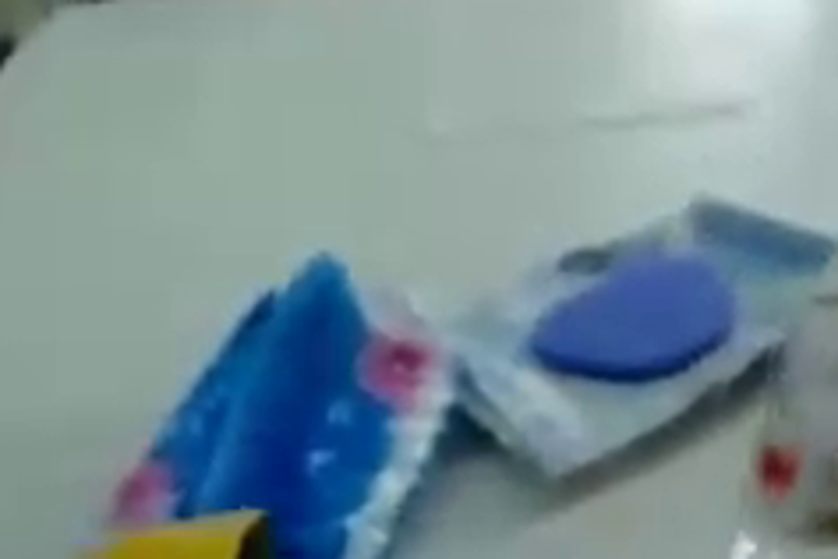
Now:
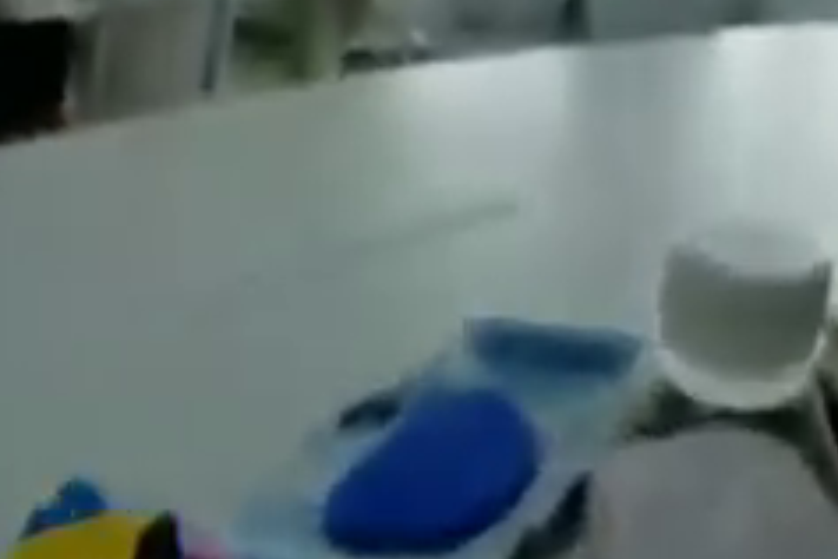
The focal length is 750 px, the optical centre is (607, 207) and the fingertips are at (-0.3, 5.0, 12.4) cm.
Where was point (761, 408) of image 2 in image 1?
out of view
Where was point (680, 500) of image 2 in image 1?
out of view
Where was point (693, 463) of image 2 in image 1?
out of view
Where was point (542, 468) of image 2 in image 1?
[734, 335]
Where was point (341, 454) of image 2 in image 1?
[553, 289]
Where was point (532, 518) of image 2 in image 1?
[715, 375]
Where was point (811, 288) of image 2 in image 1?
out of view
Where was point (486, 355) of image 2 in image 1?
[700, 230]
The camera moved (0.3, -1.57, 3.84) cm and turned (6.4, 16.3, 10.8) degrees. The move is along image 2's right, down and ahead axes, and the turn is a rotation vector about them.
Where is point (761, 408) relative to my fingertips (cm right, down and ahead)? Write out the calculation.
In image 1: out of view, so can't triangulate
Estimated depth: about 13.9 cm
Right of the camera: about 3.0 cm
Down from the camera: about 3.9 cm
From the fingertips = (right, down, depth) - fingertips = (3.0, 3.9, 13.9) - (-0.3, 5.0, 12.4) = (3.3, -1.1, 1.5) cm
Between the fingers? maybe
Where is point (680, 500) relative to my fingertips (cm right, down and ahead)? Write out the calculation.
In image 1: out of view, so can't triangulate
Estimated depth: about 14.8 cm
Right of the camera: about 1.5 cm
Down from the camera: about 6.1 cm
From the fingertips = (right, down, depth) - fingertips = (1.5, 6.1, 14.8) - (-0.3, 5.0, 12.4) = (1.8, 1.1, 2.4) cm
Between the fingers? no
